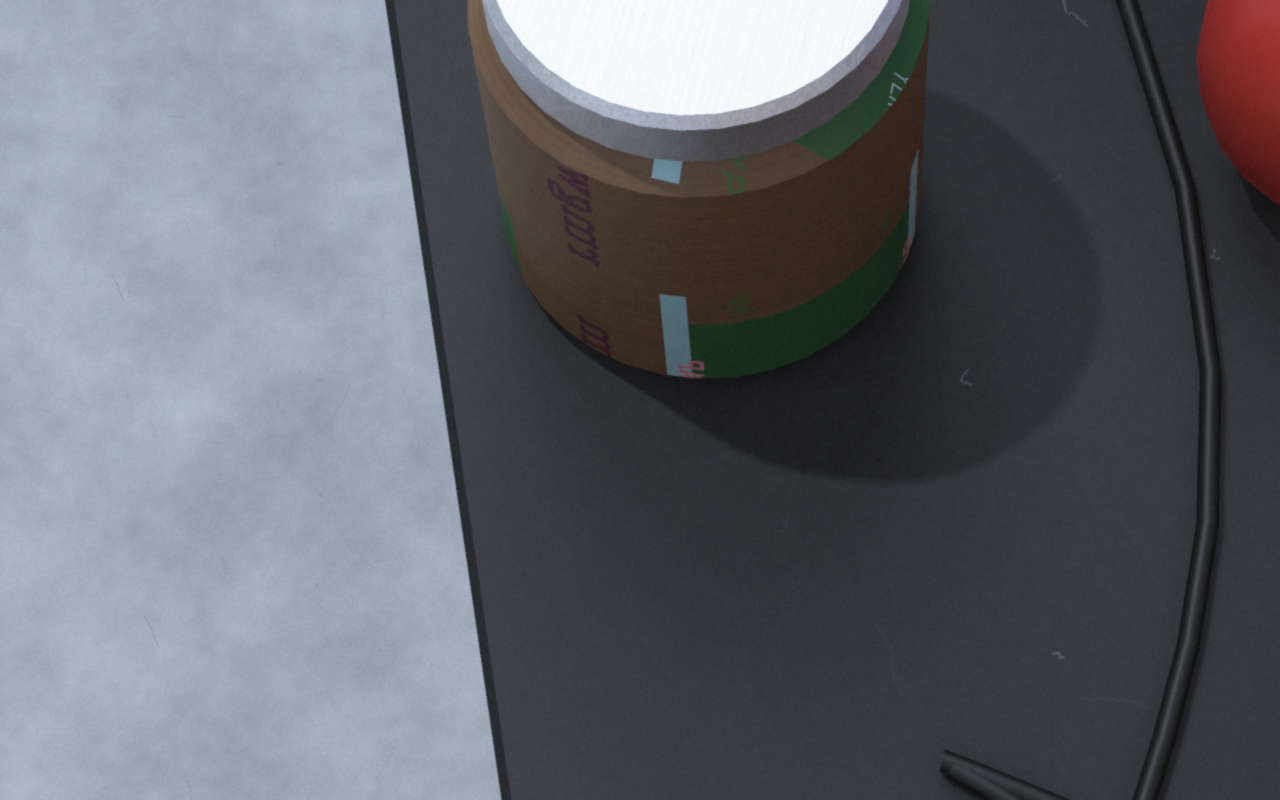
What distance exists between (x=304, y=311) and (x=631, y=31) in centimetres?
100.5

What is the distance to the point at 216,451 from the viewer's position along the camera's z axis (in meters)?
1.545

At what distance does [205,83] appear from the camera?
163.5cm

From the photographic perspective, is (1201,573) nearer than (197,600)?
Yes

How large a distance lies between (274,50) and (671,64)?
1084 mm

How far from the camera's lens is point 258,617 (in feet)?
4.944

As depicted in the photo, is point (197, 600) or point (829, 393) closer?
point (829, 393)

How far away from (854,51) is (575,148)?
0.178 ft

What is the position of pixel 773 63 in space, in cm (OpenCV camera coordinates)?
(2.4, -6.0, 57.9)

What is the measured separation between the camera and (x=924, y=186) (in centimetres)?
68.1

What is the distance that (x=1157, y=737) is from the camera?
622mm

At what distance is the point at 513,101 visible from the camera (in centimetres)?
60.0

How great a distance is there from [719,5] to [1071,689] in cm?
15.1

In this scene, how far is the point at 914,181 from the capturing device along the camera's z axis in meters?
0.646

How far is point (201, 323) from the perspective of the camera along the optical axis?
1.576 m

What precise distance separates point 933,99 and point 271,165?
0.955m

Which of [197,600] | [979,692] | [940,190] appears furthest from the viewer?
[197,600]

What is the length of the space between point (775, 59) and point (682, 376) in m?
0.097

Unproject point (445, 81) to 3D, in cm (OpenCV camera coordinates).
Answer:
(-4.2, -6.8, 69.9)

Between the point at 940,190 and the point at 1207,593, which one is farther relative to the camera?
the point at 940,190

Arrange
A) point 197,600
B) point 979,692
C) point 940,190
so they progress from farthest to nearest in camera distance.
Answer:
point 197,600, point 940,190, point 979,692

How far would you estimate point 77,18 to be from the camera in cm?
165.6

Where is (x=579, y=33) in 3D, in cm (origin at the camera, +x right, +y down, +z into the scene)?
(-1.1, -6.6, 58.4)
